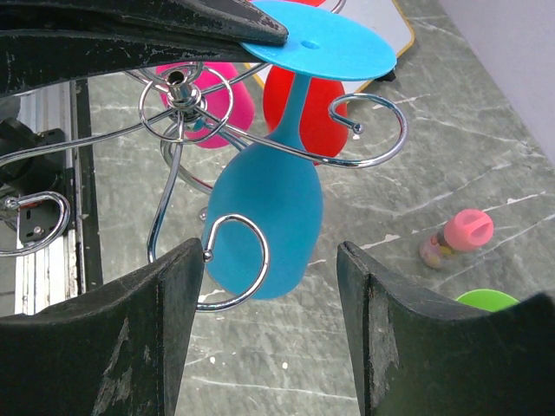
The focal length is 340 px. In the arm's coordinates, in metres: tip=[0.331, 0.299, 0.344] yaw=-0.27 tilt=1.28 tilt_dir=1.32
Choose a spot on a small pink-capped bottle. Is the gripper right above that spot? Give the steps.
Small pink-capped bottle: pixel (469, 230)
Where the gripper would land: (286, 282)
Gap right in the image ~ 0.189 m
Gap up in the image ~ 0.074 m
Image right, in the arm's axes = (cos(yaw), sin(yaw)) = (cos(-0.27), sin(-0.27)) = (0.964, -0.267)
Image up, in the arm's axes = (-sin(yaw), cos(yaw)) = (0.267, 0.964)
Move = gap right * image right + gap up * image up = 0.189 * (0.964, -0.267) + 0.074 * (0.267, 0.964) = (0.202, 0.021) m
Target = tip + move = (0.331, 0.299) + (0.202, 0.021) = (0.533, 0.320) m
Length of the move = sqrt(0.202**2 + 0.021**2) = 0.203 m
Lined up (within 0.02 m)? 0.203 >= 0.02, so no
